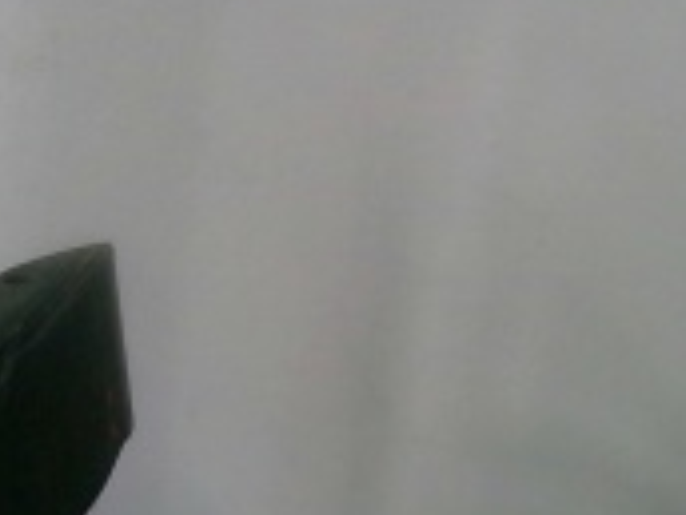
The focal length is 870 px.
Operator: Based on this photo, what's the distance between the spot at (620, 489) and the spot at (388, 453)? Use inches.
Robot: Approx. 2.8 inches
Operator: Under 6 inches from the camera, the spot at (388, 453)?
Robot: No
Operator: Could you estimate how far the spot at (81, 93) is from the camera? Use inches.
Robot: Approx. 9.3 inches
